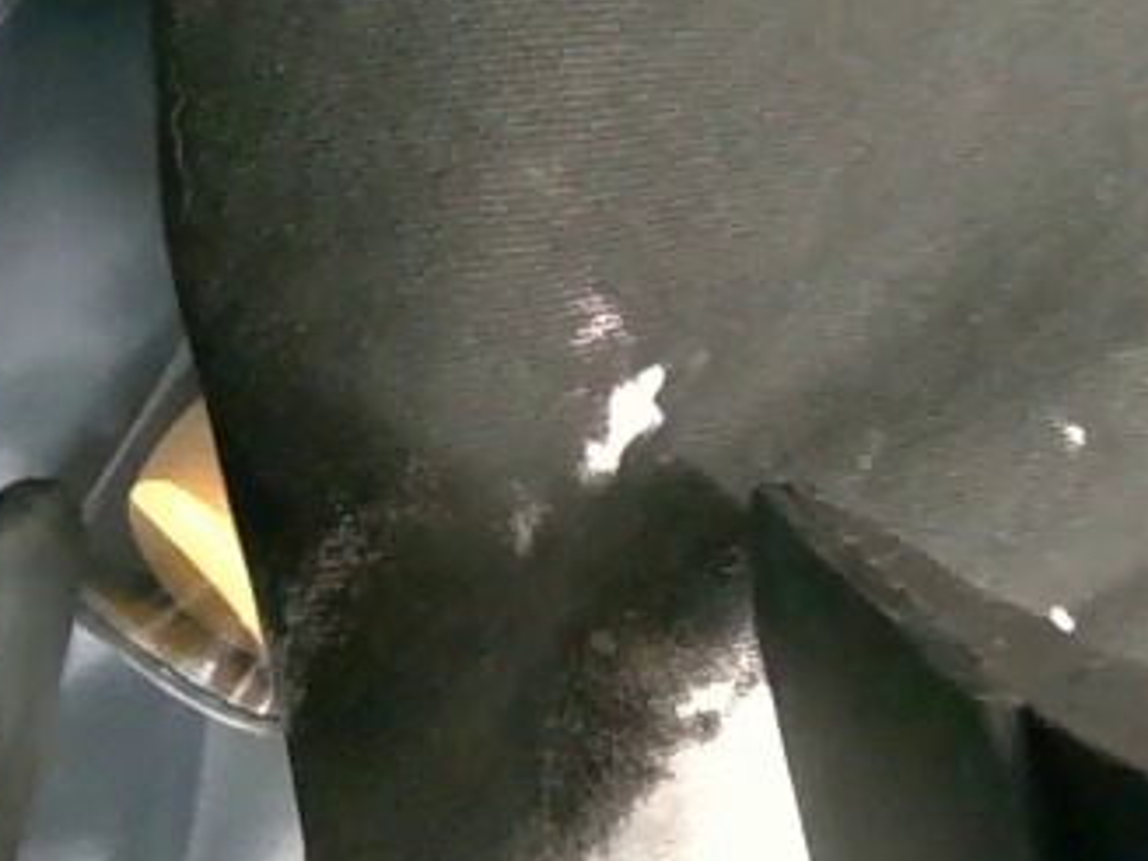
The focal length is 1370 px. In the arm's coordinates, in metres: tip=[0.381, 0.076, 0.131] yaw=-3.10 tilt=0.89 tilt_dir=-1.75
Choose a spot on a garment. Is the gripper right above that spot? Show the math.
Garment: at (806, 22)
Where the gripper would land: (407, 504)
Offset right in the picture ≈ 0.044 m
Offset up in the picture ≈ 0.052 m
Picture right, in the arm's axes = (cos(yaw), sin(yaw)) = (cos(-3.10), sin(-3.10)) = (-0.999, -0.042)
Picture up, in the arm's axes = (-sin(yaw), cos(yaw)) = (0.042, -0.999)
Move = offset right × picture right + offset up × picture up = 0.044 × (-0.999, -0.042) + 0.052 × (0.042, -0.999) = (-0.042, -0.054) m
Goal = tip + move = (0.381, 0.076) + (-0.042, -0.054) = (0.339, 0.022) m
Distance to move = √((-0.042)² + (-0.054)²) = 0.068 m
Lined up (within 0.02 m)? 0.068 ≥ 0.02, so no
